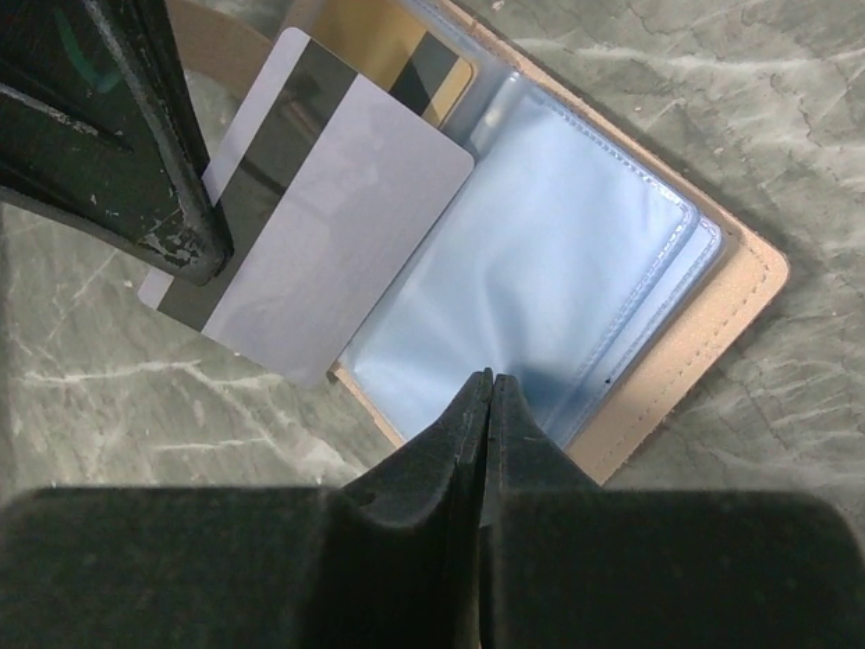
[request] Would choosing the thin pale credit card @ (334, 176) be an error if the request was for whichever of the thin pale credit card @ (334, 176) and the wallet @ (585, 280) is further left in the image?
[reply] no
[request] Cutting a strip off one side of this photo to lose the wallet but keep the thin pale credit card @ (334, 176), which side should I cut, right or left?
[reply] right
